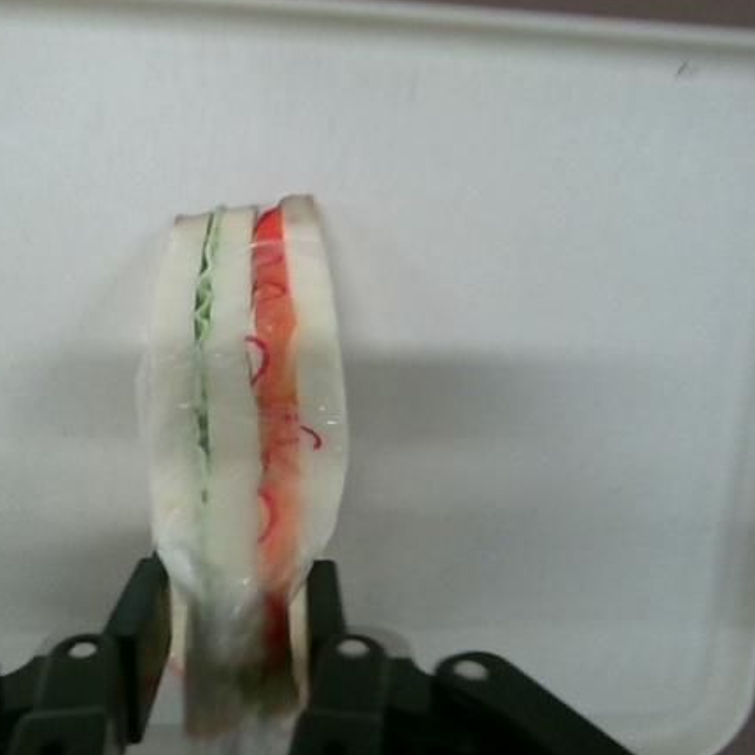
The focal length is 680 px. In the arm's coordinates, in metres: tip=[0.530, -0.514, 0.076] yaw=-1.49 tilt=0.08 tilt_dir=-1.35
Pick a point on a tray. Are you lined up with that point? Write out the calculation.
Tray: at (584, 214)
Spot straight below the gripper: (239, 594)
Offset right in the picture ~ 0.119 m
Offset up in the picture ~ 0.095 m
Picture right, in the arm's axes = (cos(yaw), sin(yaw)) = (cos(-1.49), sin(-1.49)) = (0.081, -0.997)
Picture up, in the arm's axes = (-sin(yaw), cos(yaw)) = (0.997, 0.081)
Move = offset right * picture right + offset up * picture up = 0.119 * (0.081, -0.997) + 0.095 * (0.997, 0.081) = (0.104, -0.111) m
Goal = tip + move = (0.530, -0.514) + (0.104, -0.111) = (0.634, -0.625) m
Distance to move = sqrt(0.104**2 + (-0.111)**2) = 0.152 m
Lined up (within 0.02 m)? 0.152 >= 0.02, so no
